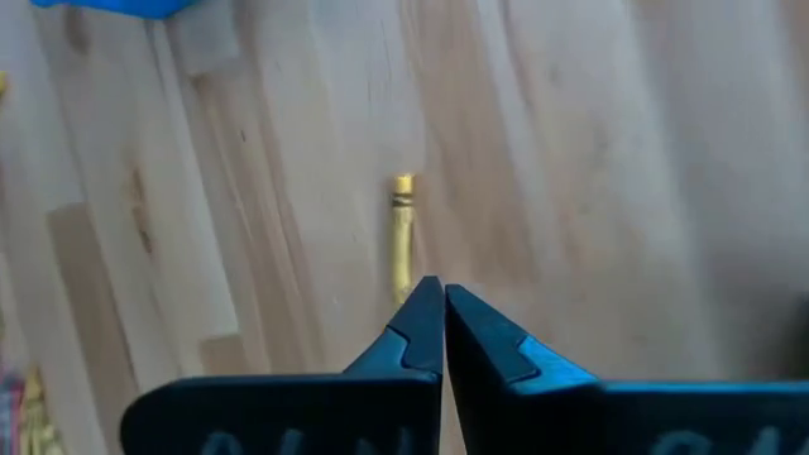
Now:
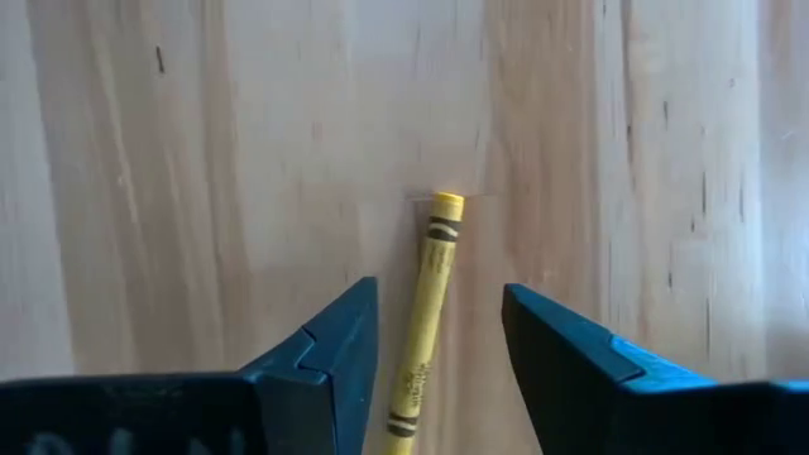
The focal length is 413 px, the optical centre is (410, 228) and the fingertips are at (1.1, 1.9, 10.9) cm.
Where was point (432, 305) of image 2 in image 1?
[402, 249]
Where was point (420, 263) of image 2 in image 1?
[393, 224]
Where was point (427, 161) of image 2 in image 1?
[387, 158]
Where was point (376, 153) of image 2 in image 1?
[356, 160]
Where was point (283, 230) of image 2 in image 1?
[316, 216]
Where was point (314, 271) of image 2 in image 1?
[336, 237]
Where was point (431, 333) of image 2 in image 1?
[405, 267]
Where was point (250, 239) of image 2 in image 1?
[299, 223]
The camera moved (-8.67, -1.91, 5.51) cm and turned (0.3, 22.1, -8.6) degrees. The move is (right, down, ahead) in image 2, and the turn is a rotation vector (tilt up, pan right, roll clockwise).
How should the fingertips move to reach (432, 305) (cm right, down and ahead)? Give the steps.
Match in image 1: (402, 249)
Lens distortion: small
With the camera's turn undone = (402, 249) rotated by (-0.3, -22.1, 8.6) degrees = (230, 239)
Parallax in x = 230 - 432 = -202 px
Pixels from centre = 230 - 410 = -180 px
Depth = (focal length * move right - pixels from centre * move ahead) / parallax = (413 * (-8.67) - (-180) * 5.51) / (-202) = (-3580.71 - (-991.8)) / (-202) = -2588.91 / (-202) = 12.8 cm
Right of the camera = (x - centre x) * depth / focal length = (432 - 410) * 12.8 / 413 = 0.7 cm
Down from the camera = (y - centre y) * depth / focal length = (305 - 228) * 12.8 / 413 = 2.4 cm
From the fingertips = (right, down, depth) - fingertips = (0.7, 2.4, 12.8) - (1.1, 1.9, 10.9) = (-0.4, 0.5, 1.9) cm
Would closing now pinch that exact spot? no
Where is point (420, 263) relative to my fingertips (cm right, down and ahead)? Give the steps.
Match in image 1: (393, 224)
Lens distortion: small
With the camera's turn undone = (393, 224) rotated by (-0.3, -22.1, 8.6) degrees = (224, 210)
Parallax in x = 224 - 420 = -196 px
Pixels from centre = 224 - 410 = -186 px
Depth = (focal length * move right - pixels from centre * move ahead) / parallax = (413 * (-8.67) - (-186) * 5.51) / (-196) = (-3580.71 - (-1024.86)) / (-196) = -2555.85 / (-196) = 13.0 cm
Right of the camera = (x - centre x) * depth / focal length = (420 - 410) * 13.0 / 413 = 0.3 cm
Down from the camera = (y - centre y) * depth / focal length = (263 - 228) * 13.0 / 413 = 1.1 cm
From the fingertips = (right, down, depth) - fingertips = (0.3, 1.1, 13.0) - (1.1, 1.9, 10.9) = (-0.8, -0.8, 2.1) cm
Would closing now pinch that exact spot? no
